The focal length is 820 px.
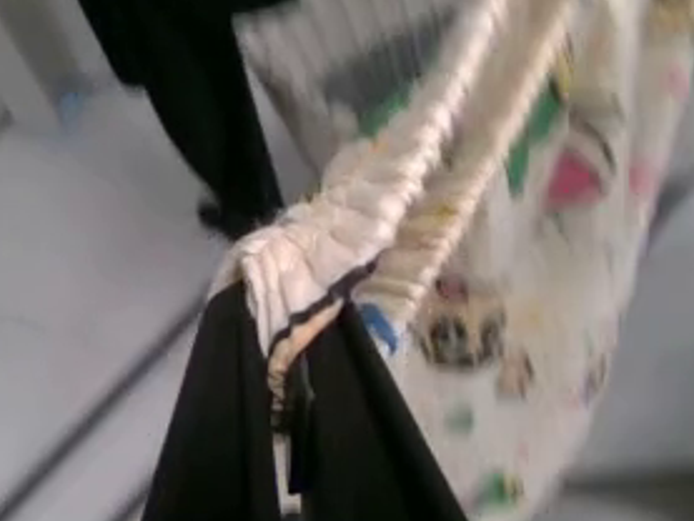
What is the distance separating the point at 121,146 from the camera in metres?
1.405

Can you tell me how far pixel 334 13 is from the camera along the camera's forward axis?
0.966 m

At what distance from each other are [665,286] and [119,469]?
759 millimetres

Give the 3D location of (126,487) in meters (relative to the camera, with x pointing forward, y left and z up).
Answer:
(1.058, 0.297, -0.306)

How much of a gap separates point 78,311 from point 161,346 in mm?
160

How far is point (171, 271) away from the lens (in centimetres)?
124.7

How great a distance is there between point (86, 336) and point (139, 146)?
1.229 ft

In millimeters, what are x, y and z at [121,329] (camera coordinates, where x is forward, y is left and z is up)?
(1196, 340, -104)

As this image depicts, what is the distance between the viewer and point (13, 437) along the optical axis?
1.112 m

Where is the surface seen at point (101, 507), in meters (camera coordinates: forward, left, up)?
(1.043, 0.328, -0.331)

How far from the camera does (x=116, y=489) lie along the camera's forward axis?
3.462ft

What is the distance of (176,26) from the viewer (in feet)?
2.393

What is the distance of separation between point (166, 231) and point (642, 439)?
2.403 ft

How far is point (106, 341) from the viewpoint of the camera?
1.187 m

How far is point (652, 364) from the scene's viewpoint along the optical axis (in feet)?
3.583

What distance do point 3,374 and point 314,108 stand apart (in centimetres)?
69.2

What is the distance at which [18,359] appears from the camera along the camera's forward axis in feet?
3.888
